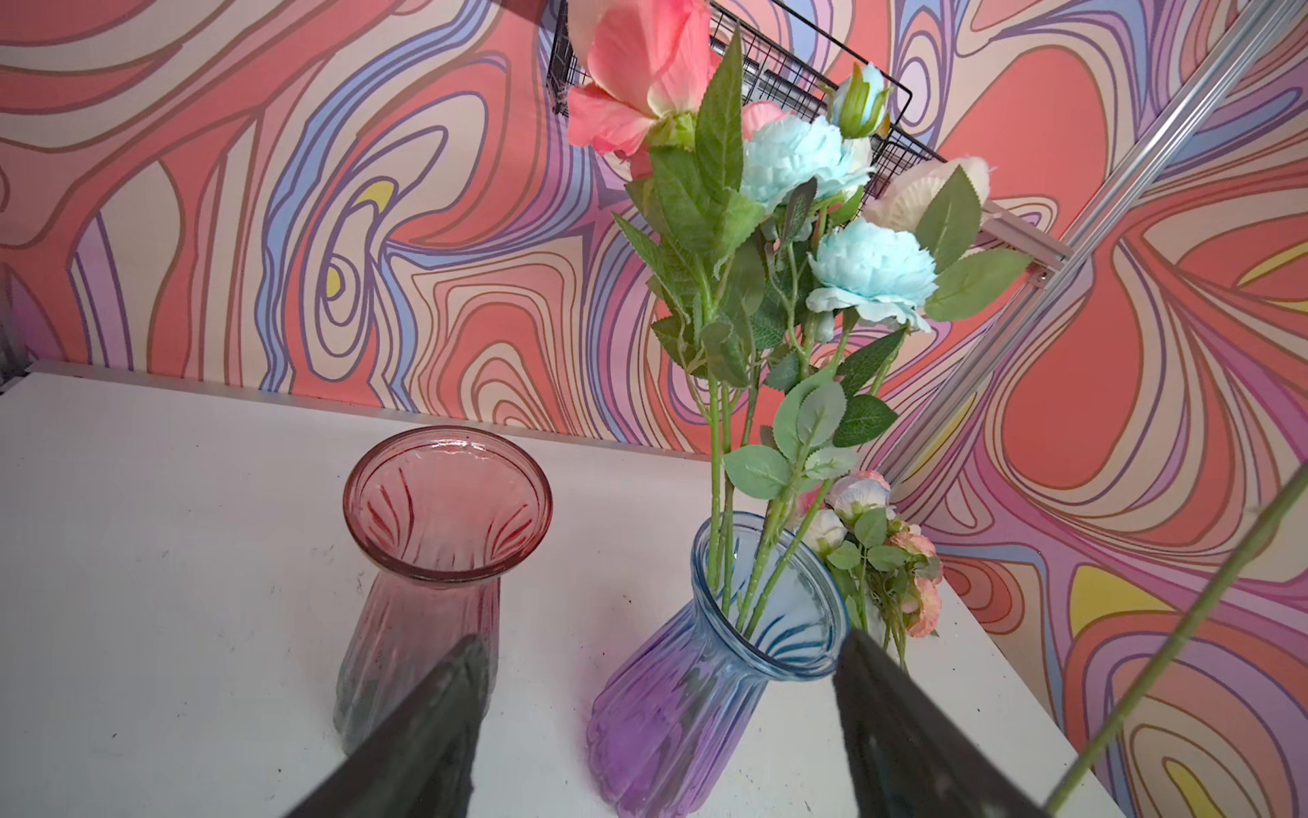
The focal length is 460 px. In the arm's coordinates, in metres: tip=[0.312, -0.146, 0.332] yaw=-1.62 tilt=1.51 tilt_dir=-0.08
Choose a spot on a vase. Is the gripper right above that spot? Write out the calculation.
Vase: pixel (674, 705)
Spot straight below the gripper: below the picture
Offset right in the picture: about 0.095 m
Offset up in the picture: about 0.105 m
Picture right, in the arm's axes = (cos(yaw), sin(yaw)) = (cos(-1.62), sin(-1.62)) = (-0.049, -0.999)
Picture up, in the arm's axes = (-sin(yaw), cos(yaw)) = (0.999, -0.049)
Move = offset right * picture right + offset up * picture up = 0.095 * (-0.049, -0.999) + 0.105 * (0.999, -0.049) = (0.100, -0.100) m
New position = tip + move = (0.312, -0.146) + (0.100, -0.100) = (0.412, -0.246) m
Distance to move = sqrt(0.100^2 + (-0.100)^2) = 0.141 m
Lined up (within 0.02 m)? 0.141 >= 0.02, so no
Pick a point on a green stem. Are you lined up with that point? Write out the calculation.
Green stem: pixel (760, 609)
Spot straight below the gripper: below the picture
Offset right in the picture: about 0.122 m
Offset up in the picture: about 0.128 m
Picture right, in the arm's axes = (cos(yaw), sin(yaw)) = (cos(-1.62), sin(-1.62)) = (-0.049, -0.999)
Picture up, in the arm's axes = (-sin(yaw), cos(yaw)) = (0.999, -0.049)
Move = offset right * picture right + offset up * picture up = 0.122 * (-0.049, -0.999) + 0.128 * (0.999, -0.049) = (0.122, -0.128) m
New position = tip + move = (0.312, -0.146) + (0.122, -0.128) = (0.434, -0.274) m
Distance to move = sqrt(0.122^2 + (-0.128)^2) = 0.177 m
Lined up (within 0.02 m)? 0.177 >= 0.02, so no
